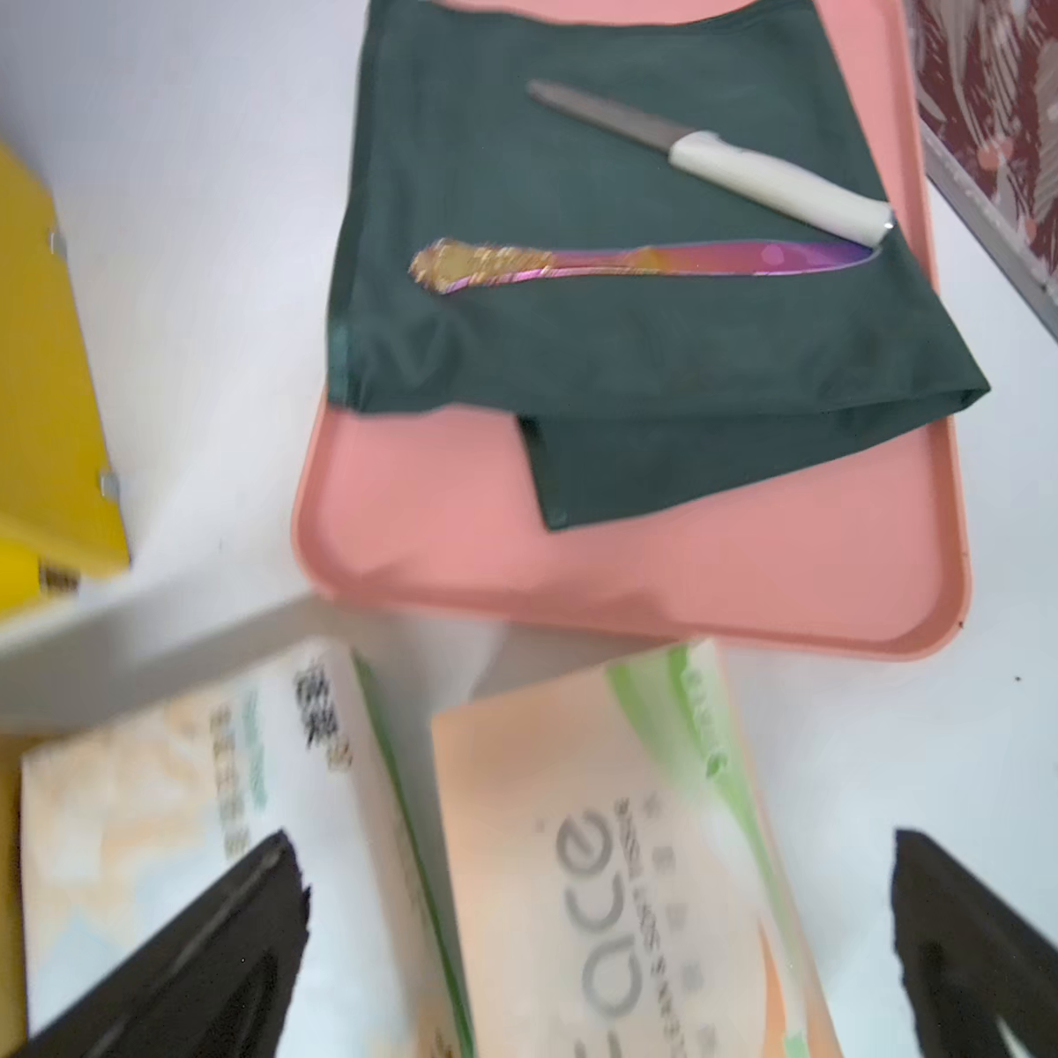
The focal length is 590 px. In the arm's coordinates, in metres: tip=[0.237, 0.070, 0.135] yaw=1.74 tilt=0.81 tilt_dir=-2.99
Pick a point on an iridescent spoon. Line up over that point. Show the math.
Iridescent spoon: at (656, 261)
Where the gripper would land: (586, 818)
Offset right in the picture ≈ 0.030 m
Offset up in the picture ≈ 0.220 m
Picture right, in the arm's axes = (cos(yaw), sin(yaw)) = (cos(1.74), sin(1.74)) = (-0.168, 0.986)
Picture up, in the arm's axes = (-sin(yaw), cos(yaw)) = (-0.986, -0.168)
Move = offset right * picture right + offset up * picture up = 0.030 * (-0.168, 0.986) + 0.220 * (-0.986, -0.168) = (-0.222, -0.007) m
Target = tip + move = (0.237, 0.070) + (-0.222, -0.007) = (0.015, 0.063) m
Distance to move = sqrt((-0.222)^2 + (-0.007)^2) = 0.222 m
Lined up to begin with (within 0.02 m)? 0.222 >= 0.02, so no
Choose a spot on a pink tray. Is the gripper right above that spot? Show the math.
Pink tray: at (656, 567)
Where the gripper would land: (586, 818)
Offset right in the picture ≈ 0.028 m
Offset up in the picture ≈ 0.081 m
Picture right, in the arm's axes = (cos(yaw), sin(yaw)) = (cos(1.74), sin(1.74)) = (-0.168, 0.986)
Picture up, in the arm's axes = (-sin(yaw), cos(yaw)) = (-0.986, -0.168)
Move = offset right * picture right + offset up * picture up = 0.028 * (-0.168, 0.986) + 0.081 * (-0.986, -0.168) = (-0.085, 0.014) m
Target = tip + move = (0.237, 0.070) + (-0.085, 0.014) = (0.152, 0.084) m
Distance to move = sqrt((-0.085)^2 + 0.014^2) = 0.086 m
Lined up (within 0.02 m)? 0.086 >= 0.02, so no
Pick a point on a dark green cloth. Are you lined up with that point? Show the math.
Dark green cloth: at (612, 320)
Where the gripper would land: (586, 818)
Offset right in the picture ≈ 0.010 m
Offset up in the picture ≈ 0.187 m
Picture right, in the arm's axes = (cos(yaw), sin(yaw)) = (cos(1.74), sin(1.74)) = (-0.168, 0.986)
Picture up, in the arm's axes = (-sin(yaw), cos(yaw)) = (-0.986, -0.168)
Move = offset right * picture right + offset up * picture up = 0.010 * (-0.168, 0.986) + 0.187 * (-0.986, -0.168) = (-0.186, -0.022) m
Target = tip + move = (0.237, 0.070) + (-0.186, -0.022) = (0.051, 0.048) m
Distance to move = sqrt((-0.186)^2 + (-0.022)^2) = 0.187 m
Lined up (within 0.02 m)? 0.187 >= 0.02, so no
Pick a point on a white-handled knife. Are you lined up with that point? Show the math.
White-handled knife: at (748, 170)
Where the gripper would land: (586, 818)
Offset right in the picture ≈ 0.076 m
Offset up in the picture ≈ 0.266 m
Picture right, in the arm's axes = (cos(yaw), sin(yaw)) = (cos(1.74), sin(1.74)) = (-0.168, 0.986)
Picture up, in the arm's axes = (-sin(yaw), cos(yaw)) = (-0.986, -0.168)
Move = offset right * picture right + offset up * picture up = 0.076 * (-0.168, 0.986) + 0.266 * (-0.986, -0.168) = (-0.275, 0.030) m
Target = tip + move = (0.237, 0.070) + (-0.275, 0.030) = (-0.038, 0.100) m
Distance to move = sqrt((-0.275)^2 + 0.030^2) = 0.277 m
Lined up (within 0.02 m)? 0.277 >= 0.02, so no
